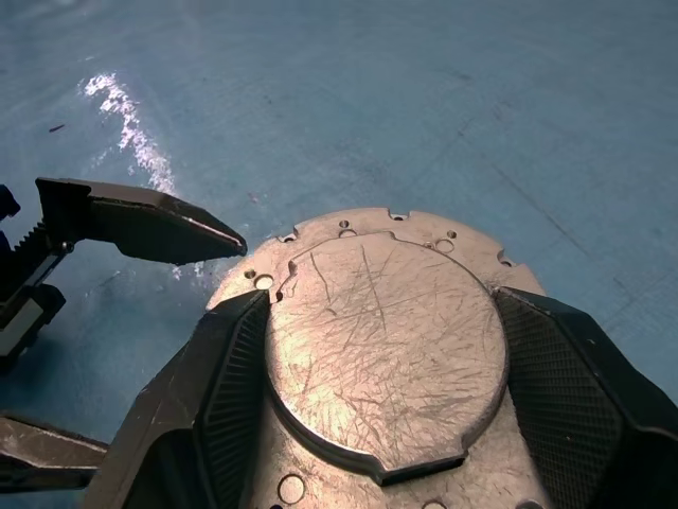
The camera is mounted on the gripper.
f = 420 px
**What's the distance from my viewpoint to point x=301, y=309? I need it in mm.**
99 millimetres

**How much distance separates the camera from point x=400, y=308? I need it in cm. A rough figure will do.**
10 centimetres

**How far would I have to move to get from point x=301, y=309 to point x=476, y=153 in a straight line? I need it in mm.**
141 millimetres

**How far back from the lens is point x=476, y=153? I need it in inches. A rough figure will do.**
8 inches

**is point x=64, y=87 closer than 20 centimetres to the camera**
nope

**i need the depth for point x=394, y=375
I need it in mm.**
85 millimetres

